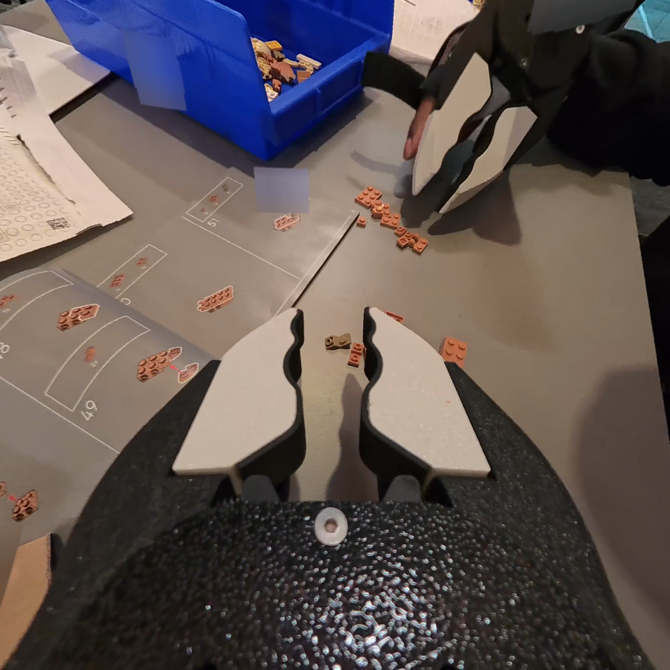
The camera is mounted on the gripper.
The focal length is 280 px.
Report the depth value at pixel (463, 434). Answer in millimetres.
69 mm

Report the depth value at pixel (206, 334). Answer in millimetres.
190 mm

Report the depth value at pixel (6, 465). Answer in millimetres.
142 mm

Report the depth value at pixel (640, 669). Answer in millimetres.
39 mm

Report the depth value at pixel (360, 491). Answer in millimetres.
164 mm

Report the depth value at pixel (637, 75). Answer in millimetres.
267 mm

